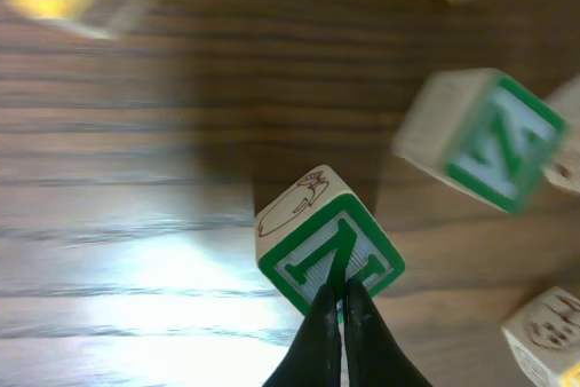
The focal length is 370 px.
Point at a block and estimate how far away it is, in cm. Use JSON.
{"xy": [481, 134], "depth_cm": 9.5}
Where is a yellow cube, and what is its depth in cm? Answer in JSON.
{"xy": [94, 4], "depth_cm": 7.7}
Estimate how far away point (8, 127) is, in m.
0.098
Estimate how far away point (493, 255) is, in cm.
14.4
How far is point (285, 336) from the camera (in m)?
0.132
